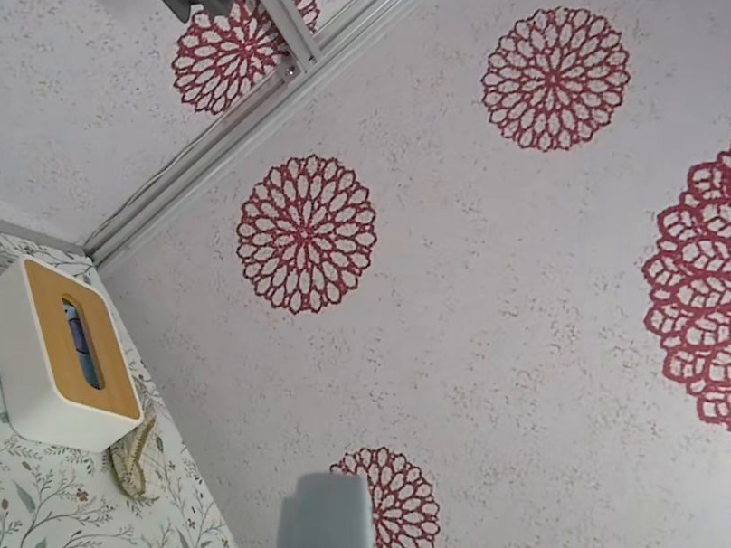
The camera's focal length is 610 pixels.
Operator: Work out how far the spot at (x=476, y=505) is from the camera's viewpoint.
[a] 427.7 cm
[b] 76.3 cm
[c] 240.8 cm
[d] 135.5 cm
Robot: [b] 76.3 cm
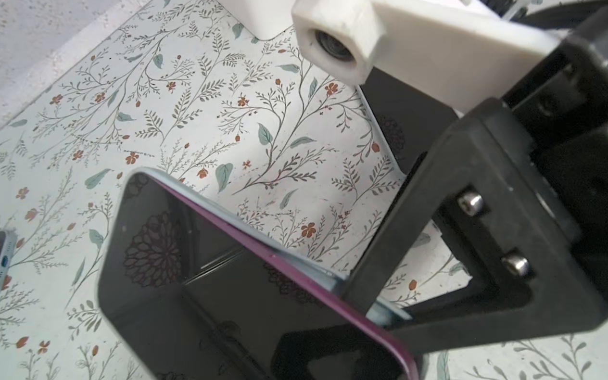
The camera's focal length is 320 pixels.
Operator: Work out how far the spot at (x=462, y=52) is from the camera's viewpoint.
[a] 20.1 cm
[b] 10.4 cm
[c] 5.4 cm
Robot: [b] 10.4 cm
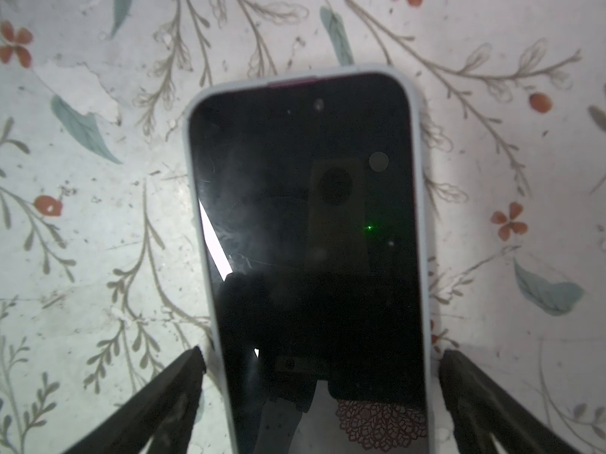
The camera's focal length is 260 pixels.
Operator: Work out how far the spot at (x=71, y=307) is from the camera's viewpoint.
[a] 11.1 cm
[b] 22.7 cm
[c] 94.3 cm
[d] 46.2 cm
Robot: [a] 11.1 cm
